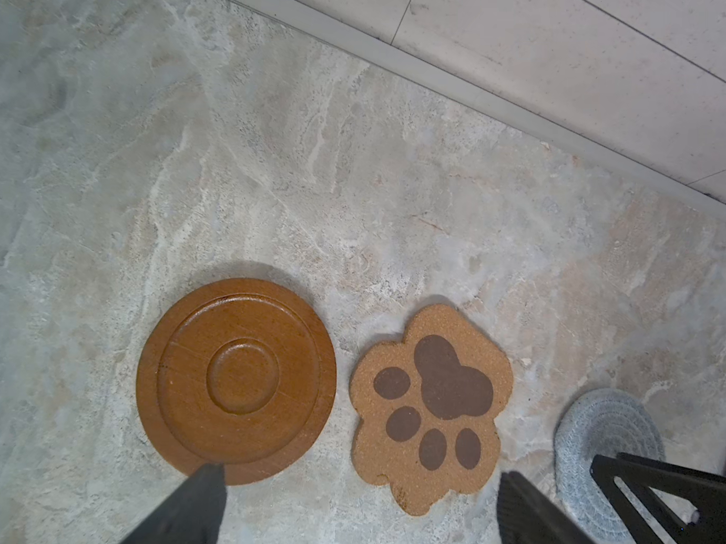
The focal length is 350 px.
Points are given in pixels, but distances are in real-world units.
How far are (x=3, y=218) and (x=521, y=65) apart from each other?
357mm

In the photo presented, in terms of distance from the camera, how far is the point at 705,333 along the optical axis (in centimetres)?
32.1

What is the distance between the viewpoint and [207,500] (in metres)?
0.080

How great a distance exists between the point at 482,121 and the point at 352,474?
0.855ft

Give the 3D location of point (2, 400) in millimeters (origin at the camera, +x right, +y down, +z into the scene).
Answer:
(-186, 62, 183)

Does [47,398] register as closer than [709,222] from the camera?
Yes

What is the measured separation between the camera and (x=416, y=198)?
0.258m

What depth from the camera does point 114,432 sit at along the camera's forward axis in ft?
0.636

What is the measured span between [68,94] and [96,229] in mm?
76

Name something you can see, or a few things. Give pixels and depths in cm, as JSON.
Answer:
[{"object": "brown disc", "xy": [235, 380], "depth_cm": 20.7}]

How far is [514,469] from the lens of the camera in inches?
9.99

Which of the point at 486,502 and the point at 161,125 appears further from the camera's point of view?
the point at 486,502

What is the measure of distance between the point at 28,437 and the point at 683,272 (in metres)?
0.495

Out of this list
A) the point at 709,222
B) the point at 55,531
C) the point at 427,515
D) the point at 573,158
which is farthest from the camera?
the point at 709,222

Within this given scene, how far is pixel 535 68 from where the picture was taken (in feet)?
0.922

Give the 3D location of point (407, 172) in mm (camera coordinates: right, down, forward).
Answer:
(32, -68, 258)

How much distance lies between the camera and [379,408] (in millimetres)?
228

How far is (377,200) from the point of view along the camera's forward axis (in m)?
0.249
